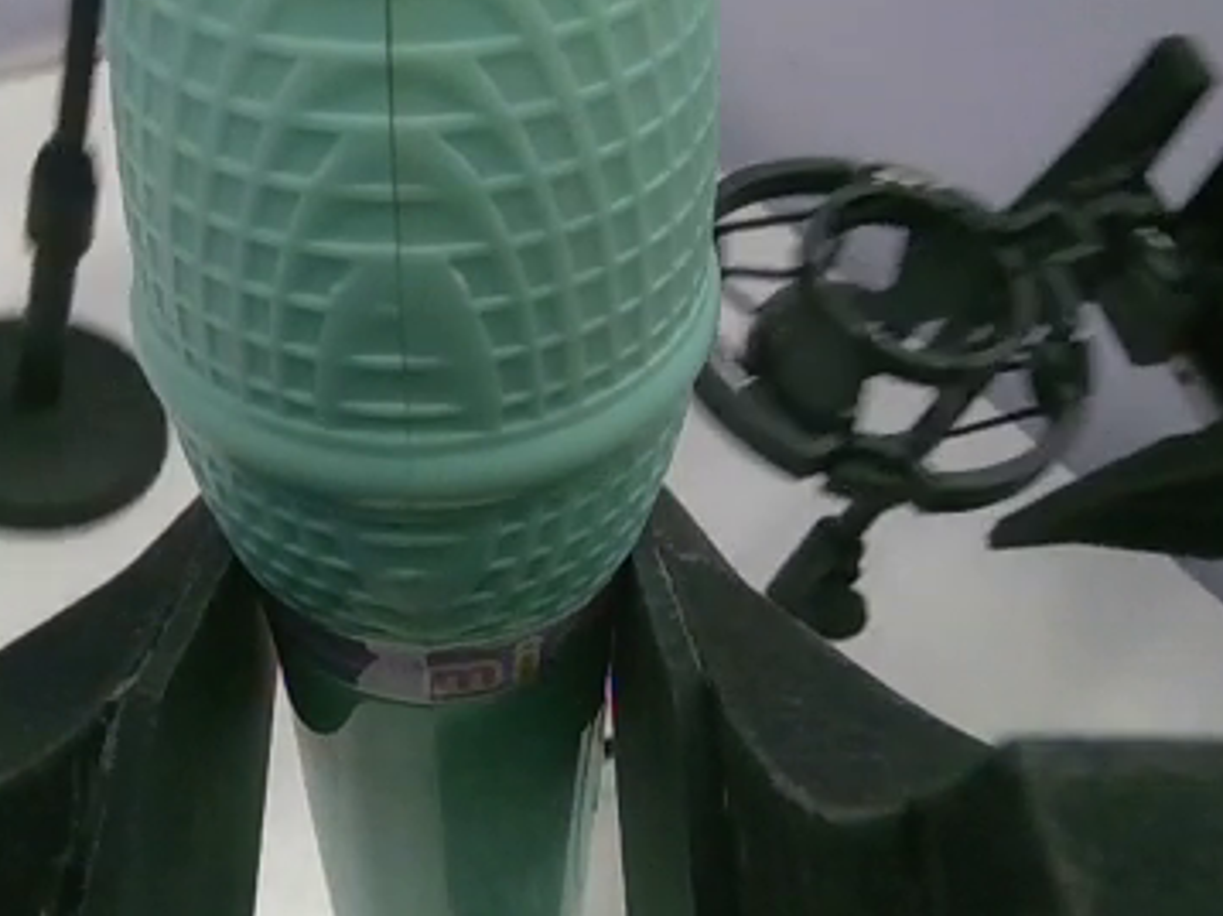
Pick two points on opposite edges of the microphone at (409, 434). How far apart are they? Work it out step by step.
Real size ≈ 3.9 cm
Edge pixels: (179, 434), (678, 434)
Size in the image = 678 − 179 = 499 px
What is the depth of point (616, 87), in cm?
8.5
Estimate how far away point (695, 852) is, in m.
0.07
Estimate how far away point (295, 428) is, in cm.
9.3
